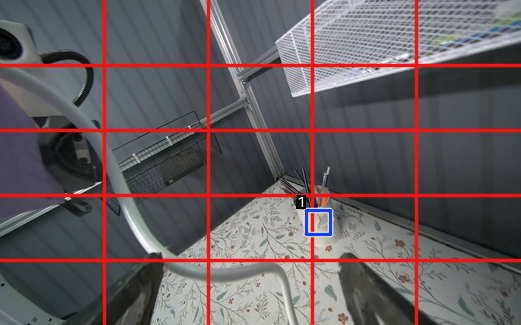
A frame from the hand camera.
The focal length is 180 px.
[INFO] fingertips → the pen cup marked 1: 378 mm.
